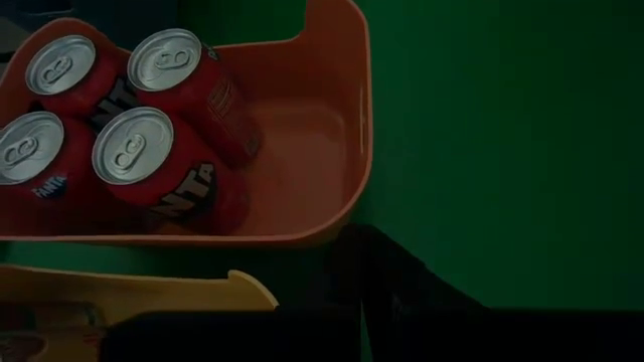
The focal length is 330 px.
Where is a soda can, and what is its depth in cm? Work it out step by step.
Pixel: (74, 76)
Opposite edges: (47, 110), (113, 57)
Size in pixels = √((113 - 47)² + (110 - 57)²) = 85 px
True size ≈ 5.8 cm
Distance = focal length · true size / size in pixels = 330 · 5.8 / 85 = 22.5 cm
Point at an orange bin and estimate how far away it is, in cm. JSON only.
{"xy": [303, 75], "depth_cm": 29.9}
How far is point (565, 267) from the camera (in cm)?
25.5
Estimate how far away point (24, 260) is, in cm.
31.8
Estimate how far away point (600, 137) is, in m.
0.287
